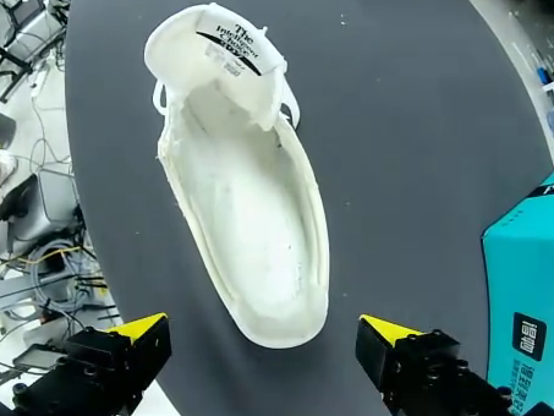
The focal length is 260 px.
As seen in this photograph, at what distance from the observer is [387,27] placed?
249mm

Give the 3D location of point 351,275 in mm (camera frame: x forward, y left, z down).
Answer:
(229, -70, 62)

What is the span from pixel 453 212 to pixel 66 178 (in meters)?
1.18

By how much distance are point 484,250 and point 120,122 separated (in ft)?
1.44

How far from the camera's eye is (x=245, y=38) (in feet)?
0.28

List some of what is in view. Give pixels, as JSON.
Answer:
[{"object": "shoe", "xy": [245, 215]}, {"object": "teal shoebox", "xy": [550, 277]}]

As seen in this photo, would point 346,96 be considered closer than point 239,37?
No

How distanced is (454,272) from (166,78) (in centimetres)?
31.1

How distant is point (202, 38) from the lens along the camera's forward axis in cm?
9.2

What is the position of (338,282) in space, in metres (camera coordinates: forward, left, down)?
(0.228, -0.057, 0.068)

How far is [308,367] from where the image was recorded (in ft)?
0.73

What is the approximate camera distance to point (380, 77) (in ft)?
0.80

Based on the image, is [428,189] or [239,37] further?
[428,189]

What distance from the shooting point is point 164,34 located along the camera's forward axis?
0.254 feet

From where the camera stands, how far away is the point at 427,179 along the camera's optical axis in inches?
9.37

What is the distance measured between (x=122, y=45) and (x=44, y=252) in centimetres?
89.9

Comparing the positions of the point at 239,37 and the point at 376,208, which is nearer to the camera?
the point at 239,37

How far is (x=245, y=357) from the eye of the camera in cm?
22.1
